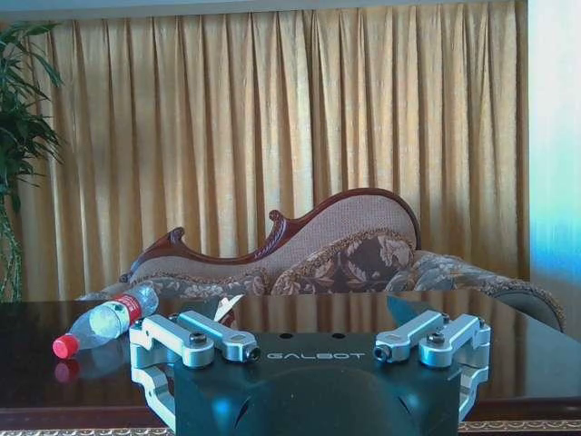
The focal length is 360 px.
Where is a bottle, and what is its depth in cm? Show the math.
Pixel: (107, 320)
Edge pixels: (53, 349), (156, 295)
Size in the image = sqrt((156 - 53)**2 + (349 - 295)**2) = 116 px
Real size ~ 20.0 cm
Distance = focal length * real size / size in the image = 360 * 20.0 / 116 = 62.1 cm
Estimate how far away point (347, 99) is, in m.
2.528
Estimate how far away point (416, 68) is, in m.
2.505
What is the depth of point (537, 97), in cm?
202.0
